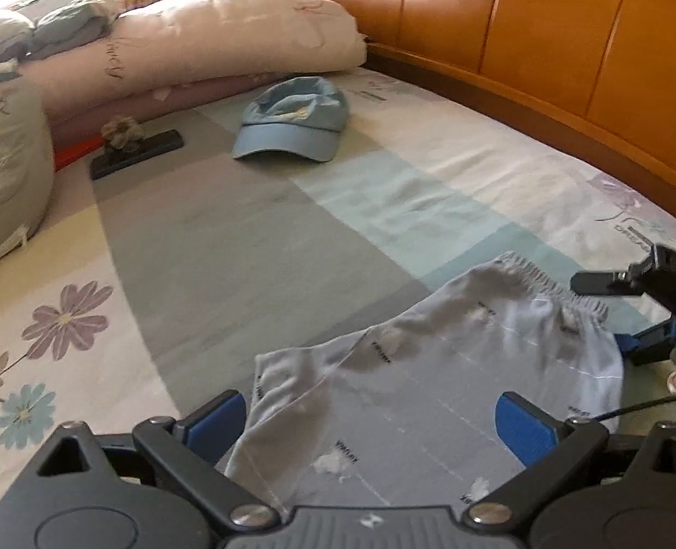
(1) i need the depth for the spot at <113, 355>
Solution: 12.1 inches.
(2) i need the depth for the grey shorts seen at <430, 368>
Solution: 11.9 inches.
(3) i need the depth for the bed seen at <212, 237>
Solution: 16.6 inches.
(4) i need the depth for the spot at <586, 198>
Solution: 20.2 inches.
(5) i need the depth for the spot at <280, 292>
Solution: 14.3 inches.
